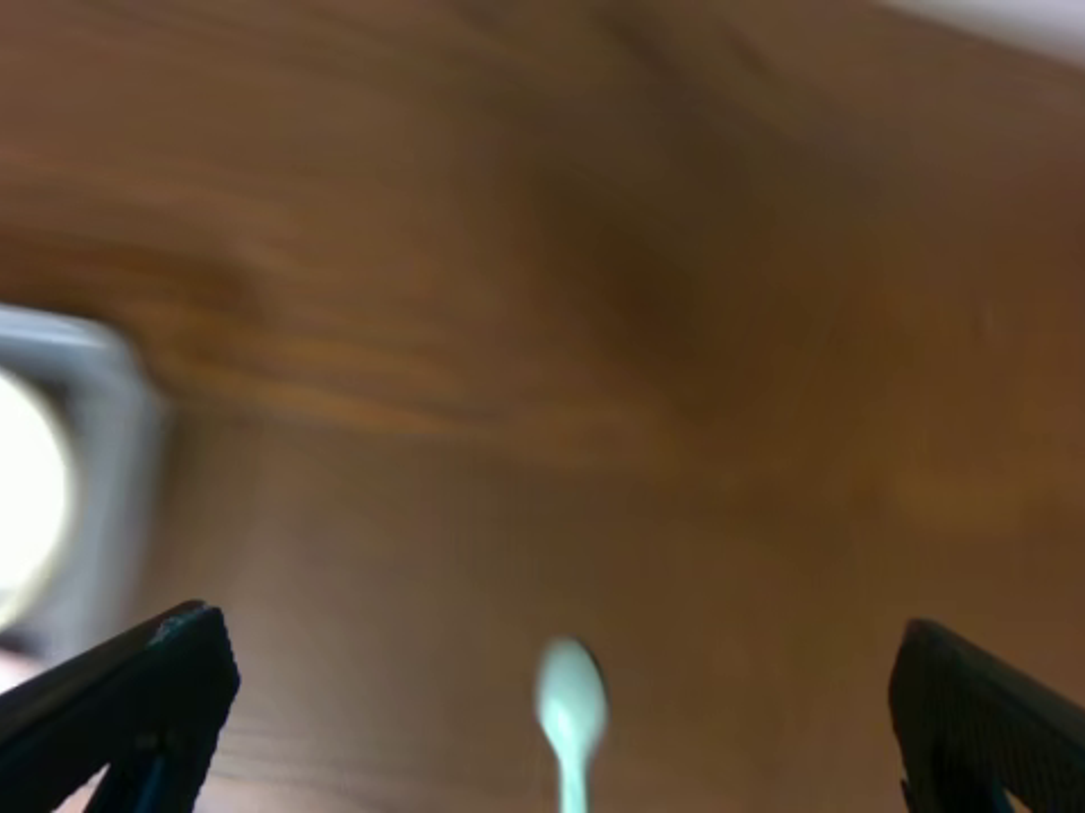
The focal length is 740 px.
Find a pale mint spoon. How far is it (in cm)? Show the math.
Pixel: (570, 680)
Edge pixels: (541, 726), (604, 726)
Apparent size = 604 - 541 = 63 px
Actual size ~ 3.2 cm
Distance from the camera = focal length * actual size / apparent size = 740 * 3.2 / 63 = 37.6 cm
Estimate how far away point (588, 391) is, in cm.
40.3
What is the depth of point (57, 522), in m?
0.336
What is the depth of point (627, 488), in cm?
39.8
